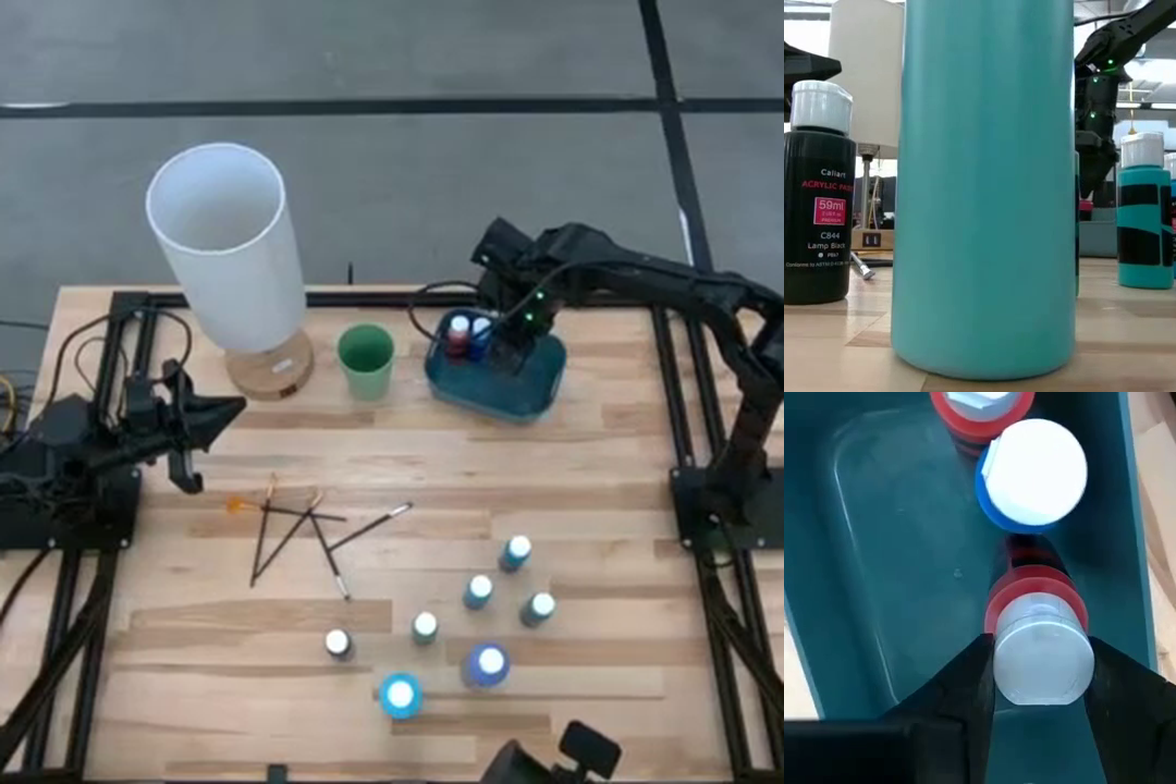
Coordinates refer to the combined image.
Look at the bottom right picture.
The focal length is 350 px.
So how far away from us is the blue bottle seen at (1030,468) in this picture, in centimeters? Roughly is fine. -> around 9 cm
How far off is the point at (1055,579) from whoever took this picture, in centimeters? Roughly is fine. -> around 11 cm
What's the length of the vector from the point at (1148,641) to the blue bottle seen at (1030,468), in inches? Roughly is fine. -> around 3 in
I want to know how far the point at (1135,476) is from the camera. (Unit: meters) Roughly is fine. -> around 0.11 m
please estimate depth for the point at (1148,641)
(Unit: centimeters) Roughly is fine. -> around 12 cm
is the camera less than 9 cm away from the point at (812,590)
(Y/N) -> N
